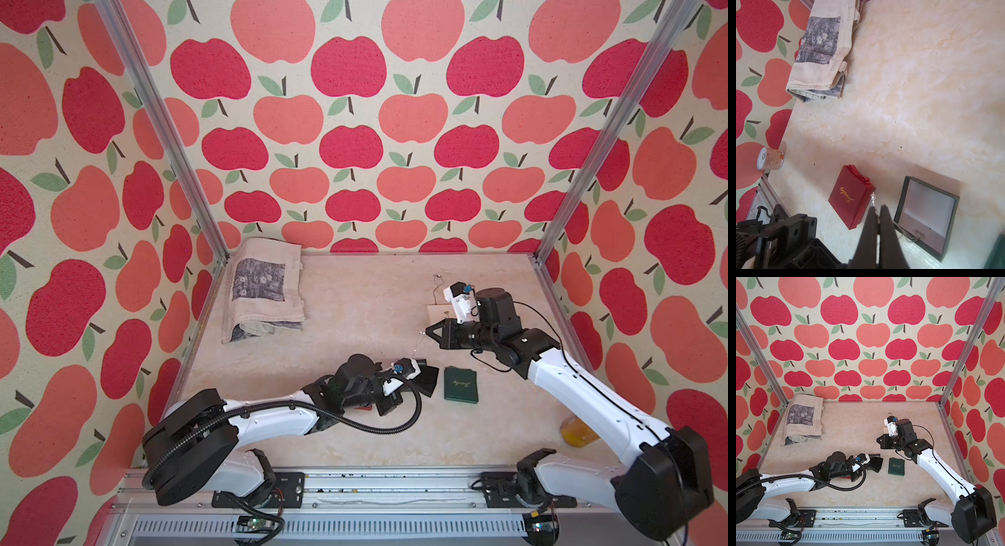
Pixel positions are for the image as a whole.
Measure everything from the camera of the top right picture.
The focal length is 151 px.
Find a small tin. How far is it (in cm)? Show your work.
Position in the image: (771, 158)
Edge pixels: (758, 158), (784, 161)
Size in pixels = sqrt((784 - 758)^2 + (161 - 158)^2) = 26 px
Actual size ≈ 9.3 cm
Distance from the camera = focal length * actual size / size in pixels = 151 * 9.3 / 26 = 54.0 cm
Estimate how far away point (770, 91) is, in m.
0.61
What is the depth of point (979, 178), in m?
0.22
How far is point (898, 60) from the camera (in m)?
0.37
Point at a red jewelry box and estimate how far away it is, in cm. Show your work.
Position in the image: (850, 195)
Edge pixels: (832, 189), (868, 204)
Size in pixels = sqrt((868 - 832)^2 + (204 - 189)^2) = 39 px
Actual size ≈ 8.7 cm
Distance from the camera = focal length * actual size / size in pixels = 151 * 8.7 / 39 = 33.7 cm
